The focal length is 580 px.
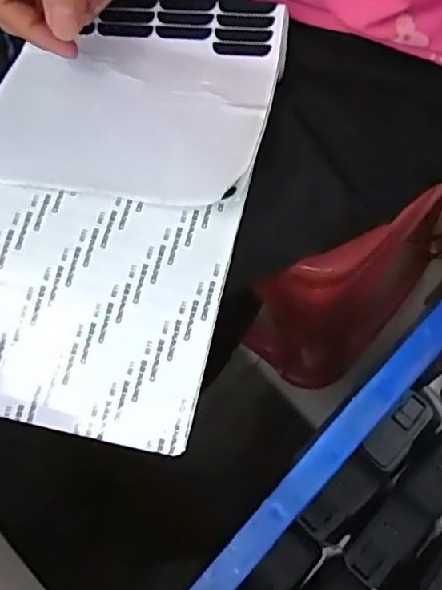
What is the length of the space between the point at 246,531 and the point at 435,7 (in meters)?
0.324

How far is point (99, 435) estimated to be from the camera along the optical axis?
0.311 m

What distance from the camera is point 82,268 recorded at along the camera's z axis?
32.2 centimetres

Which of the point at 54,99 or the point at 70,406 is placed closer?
the point at 70,406

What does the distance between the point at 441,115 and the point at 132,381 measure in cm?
28.4

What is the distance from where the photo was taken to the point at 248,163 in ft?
1.044

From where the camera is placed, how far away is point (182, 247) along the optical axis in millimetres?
323

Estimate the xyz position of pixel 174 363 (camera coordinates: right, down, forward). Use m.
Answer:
(-0.024, 0.036, 0.313)

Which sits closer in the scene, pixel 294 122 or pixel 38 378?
pixel 38 378

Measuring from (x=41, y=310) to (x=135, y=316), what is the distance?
50 millimetres

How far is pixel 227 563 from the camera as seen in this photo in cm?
32.7

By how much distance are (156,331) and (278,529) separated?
0.429 feet

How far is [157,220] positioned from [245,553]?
19.1 centimetres

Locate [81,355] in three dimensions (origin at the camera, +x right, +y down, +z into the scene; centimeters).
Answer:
(-7.3, 3.2, 31.6)

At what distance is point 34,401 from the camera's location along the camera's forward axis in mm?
314

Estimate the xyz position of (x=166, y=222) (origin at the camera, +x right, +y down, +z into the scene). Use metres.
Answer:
(-0.029, -0.040, 0.326)

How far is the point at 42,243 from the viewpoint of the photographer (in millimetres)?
325

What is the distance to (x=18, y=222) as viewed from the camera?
32.7 centimetres

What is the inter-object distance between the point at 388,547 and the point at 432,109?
0.312 m

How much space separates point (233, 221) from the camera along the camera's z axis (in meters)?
0.330
